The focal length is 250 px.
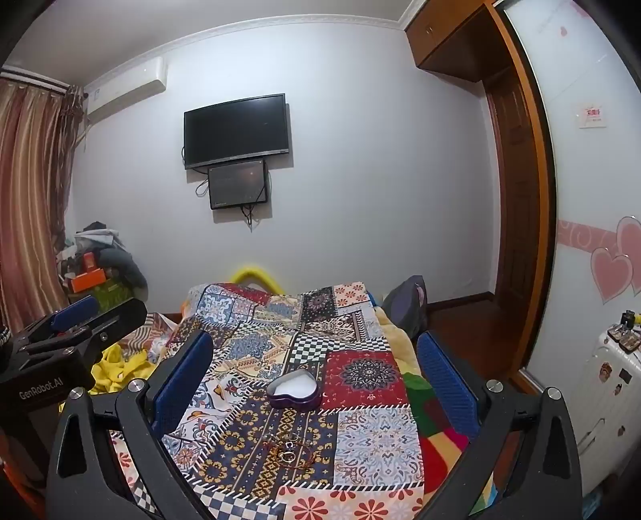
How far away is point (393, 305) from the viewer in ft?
5.26

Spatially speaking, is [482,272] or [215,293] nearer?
[215,293]

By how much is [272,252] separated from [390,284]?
2.936ft

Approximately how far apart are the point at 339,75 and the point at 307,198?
3.204 ft

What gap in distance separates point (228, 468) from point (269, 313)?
0.63 meters

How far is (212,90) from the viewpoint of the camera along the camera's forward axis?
1.36m

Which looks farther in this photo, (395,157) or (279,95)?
(395,157)

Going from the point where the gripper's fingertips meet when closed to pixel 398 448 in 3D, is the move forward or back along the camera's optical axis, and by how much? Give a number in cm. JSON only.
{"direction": "forward", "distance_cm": 13.0}

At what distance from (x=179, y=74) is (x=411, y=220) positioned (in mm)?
2147

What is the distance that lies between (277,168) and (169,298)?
1.28 m

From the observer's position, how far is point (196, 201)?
1.55m

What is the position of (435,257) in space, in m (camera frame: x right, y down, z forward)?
(0.954, -0.052, 1.767)

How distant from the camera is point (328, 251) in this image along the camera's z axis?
5.557 feet

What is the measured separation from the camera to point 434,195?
1645 millimetres

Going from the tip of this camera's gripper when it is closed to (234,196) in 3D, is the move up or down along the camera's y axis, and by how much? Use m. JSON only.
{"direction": "up", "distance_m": 0.474}

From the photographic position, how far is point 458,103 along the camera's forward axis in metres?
1.46

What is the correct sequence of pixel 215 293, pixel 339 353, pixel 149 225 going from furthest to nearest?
pixel 149 225 > pixel 215 293 > pixel 339 353

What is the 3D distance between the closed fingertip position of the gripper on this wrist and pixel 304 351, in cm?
48.3

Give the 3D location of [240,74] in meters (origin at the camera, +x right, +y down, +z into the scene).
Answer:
(-0.525, -1.381, 1.343)

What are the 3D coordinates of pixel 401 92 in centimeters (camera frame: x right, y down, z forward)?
(66.5, -129.2, 144.0)

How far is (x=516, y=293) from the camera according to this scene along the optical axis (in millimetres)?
1459

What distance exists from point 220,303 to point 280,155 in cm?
109.2

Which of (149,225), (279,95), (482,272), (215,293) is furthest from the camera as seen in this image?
(482,272)

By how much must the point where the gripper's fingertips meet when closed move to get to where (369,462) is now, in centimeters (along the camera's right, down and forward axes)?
(7.6, 23.3, 12.0)

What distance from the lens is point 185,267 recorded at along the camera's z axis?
1654mm

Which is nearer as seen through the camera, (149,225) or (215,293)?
(215,293)

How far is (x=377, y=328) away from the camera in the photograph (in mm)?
724
